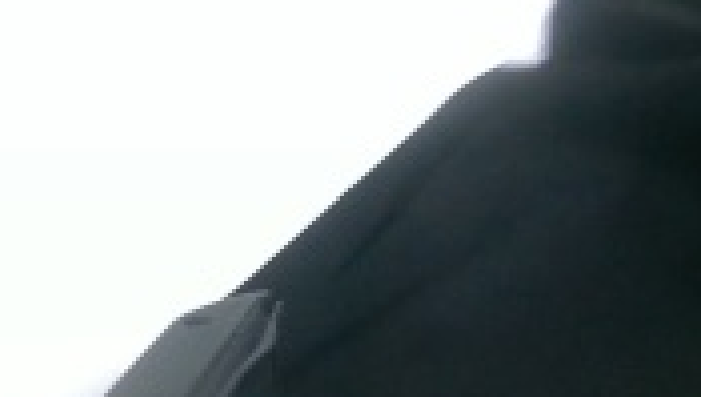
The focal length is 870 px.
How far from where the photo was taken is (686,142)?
6.44 inches

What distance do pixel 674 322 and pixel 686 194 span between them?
0.097 ft

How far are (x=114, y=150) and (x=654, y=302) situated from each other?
0.437 feet

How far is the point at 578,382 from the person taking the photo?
0.135m

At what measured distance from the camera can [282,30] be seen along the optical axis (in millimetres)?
235

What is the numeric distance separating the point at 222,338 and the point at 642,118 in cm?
11.1

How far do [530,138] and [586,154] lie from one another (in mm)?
12

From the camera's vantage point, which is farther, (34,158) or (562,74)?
(34,158)

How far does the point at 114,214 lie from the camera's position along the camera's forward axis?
8.07 inches

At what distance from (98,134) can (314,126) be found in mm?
53

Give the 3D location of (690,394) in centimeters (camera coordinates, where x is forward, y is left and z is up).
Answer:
(12.7, -5.3, -3.0)

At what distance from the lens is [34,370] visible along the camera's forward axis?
7.18 inches

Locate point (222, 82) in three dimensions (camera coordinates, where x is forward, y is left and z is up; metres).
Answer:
(0.227, 0.030, 0.028)

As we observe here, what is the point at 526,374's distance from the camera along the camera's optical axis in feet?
0.456

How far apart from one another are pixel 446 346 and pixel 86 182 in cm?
10.5

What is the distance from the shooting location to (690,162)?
0.162m

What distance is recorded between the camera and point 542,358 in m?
0.141

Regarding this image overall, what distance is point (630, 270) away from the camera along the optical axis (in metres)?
0.151

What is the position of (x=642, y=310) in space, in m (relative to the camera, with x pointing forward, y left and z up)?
(0.144, -0.051, -0.019)
